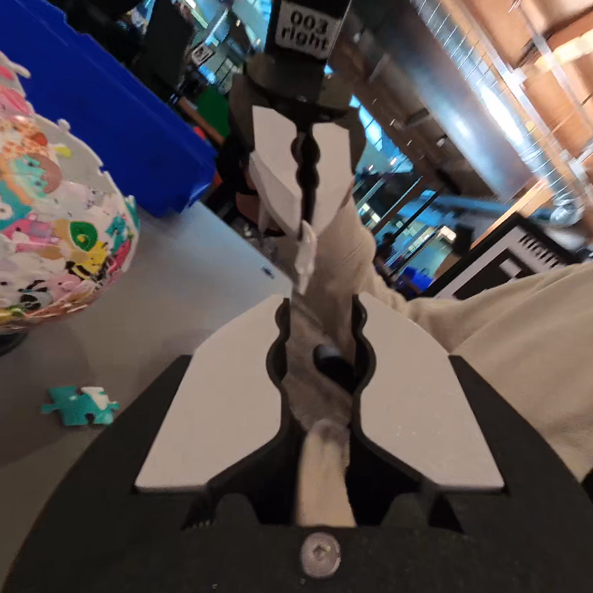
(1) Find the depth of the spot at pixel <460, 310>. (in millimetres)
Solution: That's 439 mm.
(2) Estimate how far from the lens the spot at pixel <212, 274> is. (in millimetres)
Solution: It's about 483 mm away.
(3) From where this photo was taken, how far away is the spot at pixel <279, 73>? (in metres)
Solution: 0.237 m.
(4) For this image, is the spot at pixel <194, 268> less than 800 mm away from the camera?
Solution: yes
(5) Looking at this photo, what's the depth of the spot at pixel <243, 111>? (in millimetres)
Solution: 214 mm, roughly.
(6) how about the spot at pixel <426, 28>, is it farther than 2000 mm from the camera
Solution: yes
